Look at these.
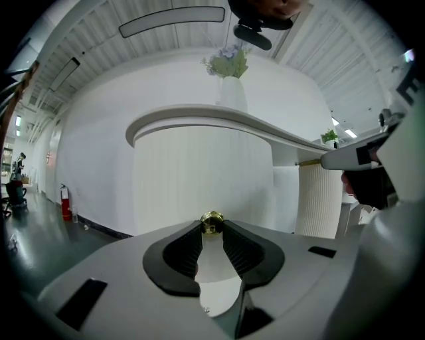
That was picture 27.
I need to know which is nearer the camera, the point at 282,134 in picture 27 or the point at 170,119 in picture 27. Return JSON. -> {"estimate": "point at 170,119 in picture 27"}
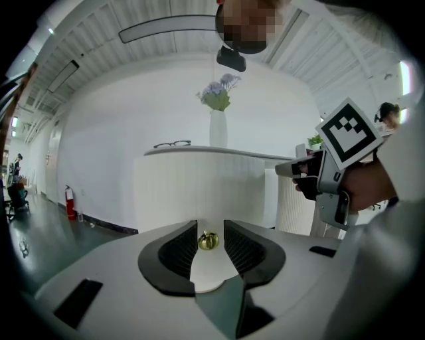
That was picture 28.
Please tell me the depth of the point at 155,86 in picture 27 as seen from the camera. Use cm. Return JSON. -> {"estimate_cm": 80.4}
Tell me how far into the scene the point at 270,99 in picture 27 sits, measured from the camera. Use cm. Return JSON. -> {"estimate_cm": 86.8}
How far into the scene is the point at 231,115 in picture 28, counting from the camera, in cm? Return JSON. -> {"estimate_cm": 94.6}
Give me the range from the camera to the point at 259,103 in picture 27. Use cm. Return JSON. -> {"estimate_cm": 85.1}
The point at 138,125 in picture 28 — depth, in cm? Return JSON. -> {"estimate_cm": 87.2}
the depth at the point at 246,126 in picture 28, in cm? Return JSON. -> {"estimate_cm": 95.6}
